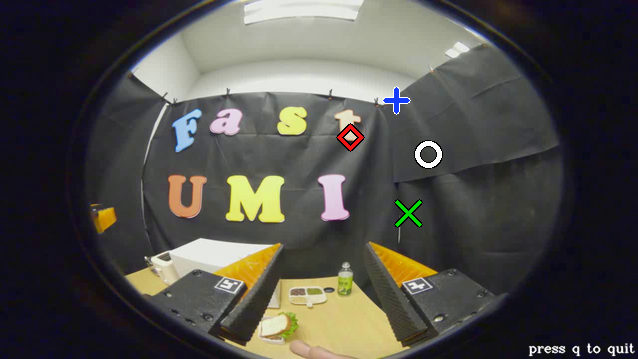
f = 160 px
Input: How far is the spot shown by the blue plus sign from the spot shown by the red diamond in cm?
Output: 53.3 centimeters
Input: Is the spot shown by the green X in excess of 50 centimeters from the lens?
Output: yes
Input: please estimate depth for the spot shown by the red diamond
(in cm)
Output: 103.5 centimeters
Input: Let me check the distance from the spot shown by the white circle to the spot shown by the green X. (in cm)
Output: 41.9 centimeters
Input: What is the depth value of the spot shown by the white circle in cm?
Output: 73.1 centimeters
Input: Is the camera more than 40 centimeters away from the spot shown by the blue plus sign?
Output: yes
